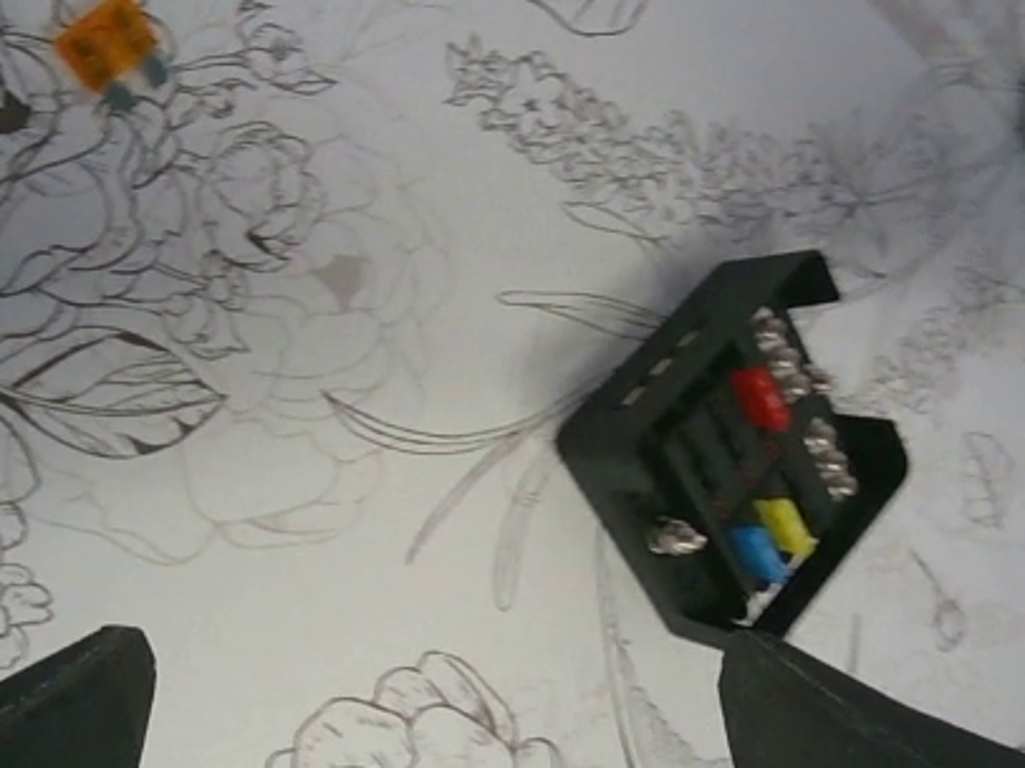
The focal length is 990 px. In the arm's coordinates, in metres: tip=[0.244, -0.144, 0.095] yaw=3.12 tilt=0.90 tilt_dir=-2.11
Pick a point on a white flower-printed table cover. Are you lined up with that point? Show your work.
White flower-printed table cover: at (16, 367)
Where the gripper would land if it went straight down: (205, 565)
Error right in the image ≈ -0.038 m
Error up in the image ≈ 0.044 m
Image right, in the arm's axes = (cos(yaw), sin(yaw)) = (cos(3.12), sin(3.12)) = (-1.000, 0.022)
Image up, in the arm's axes = (-sin(yaw), cos(yaw)) = (-0.022, -1.000)
Move = error right · image right + error up · image up = -0.038 · (-1.000, 0.022) + 0.044 · (-0.022, -1.000) = (0.037, -0.045) m
Goal = tip + move = (0.244, -0.144) + (0.037, -0.045) = (0.281, -0.189) m
Distance to move = √(0.037² + (-0.045)²) = 0.058 m
Lined up (within 0.02 m)? 0.058 ≥ 0.02, so no
